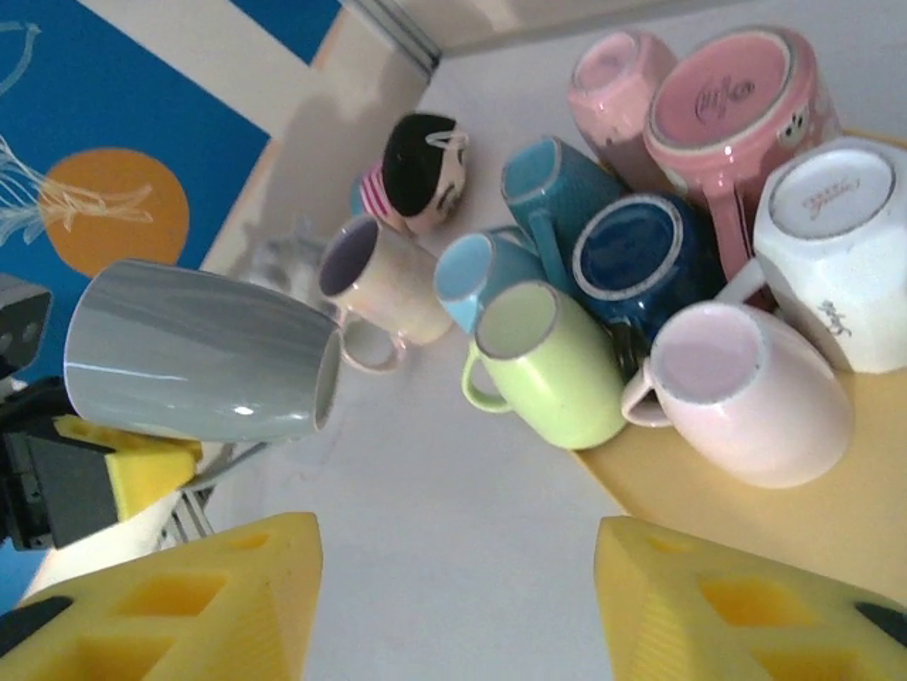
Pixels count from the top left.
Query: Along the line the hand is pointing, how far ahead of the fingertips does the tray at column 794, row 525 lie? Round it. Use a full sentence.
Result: Moving straight along its axis, the tool tip reaches the level of the tray at column 794, row 525 after 0.15 metres.
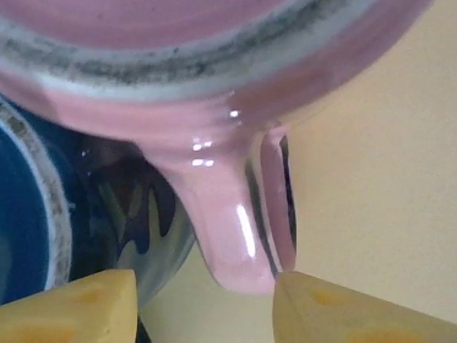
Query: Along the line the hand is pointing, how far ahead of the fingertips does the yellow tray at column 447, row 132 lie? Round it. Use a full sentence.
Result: Moving straight along its axis, the tool tip reaches the level of the yellow tray at column 447, row 132 after 0.07 metres.
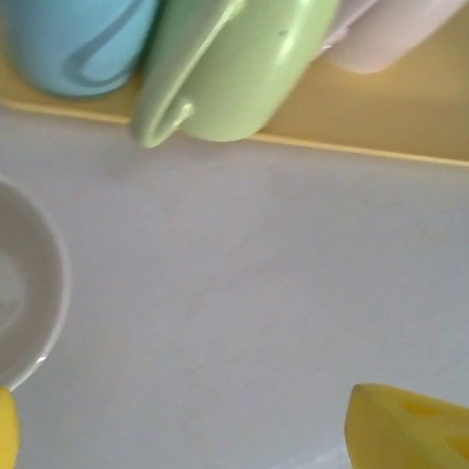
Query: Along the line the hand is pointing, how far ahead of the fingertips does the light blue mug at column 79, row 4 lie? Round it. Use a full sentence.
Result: Moving straight along its axis, the tool tip reaches the level of the light blue mug at column 79, row 4 after 0.15 metres.
